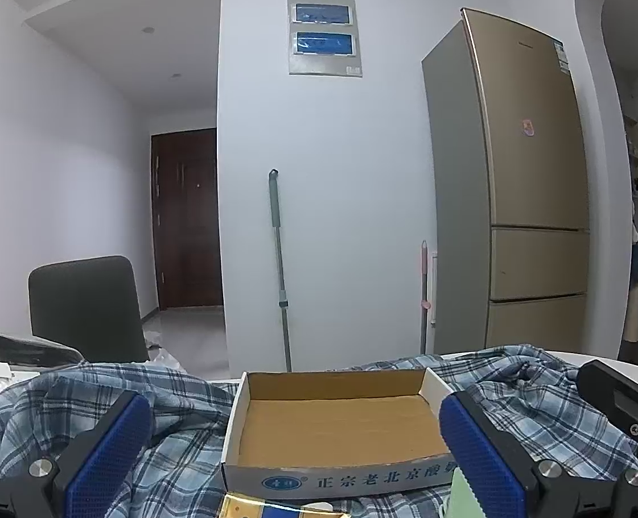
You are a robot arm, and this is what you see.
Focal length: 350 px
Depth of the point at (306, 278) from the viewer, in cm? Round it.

roughly 149 cm

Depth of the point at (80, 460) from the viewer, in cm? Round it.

roughly 6 cm

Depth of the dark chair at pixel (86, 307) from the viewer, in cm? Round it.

roughly 86 cm

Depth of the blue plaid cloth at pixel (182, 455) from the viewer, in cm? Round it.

roughly 30 cm

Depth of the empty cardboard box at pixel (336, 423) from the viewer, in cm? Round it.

roughly 37 cm

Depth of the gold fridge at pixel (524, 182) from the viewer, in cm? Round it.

roughly 104 cm

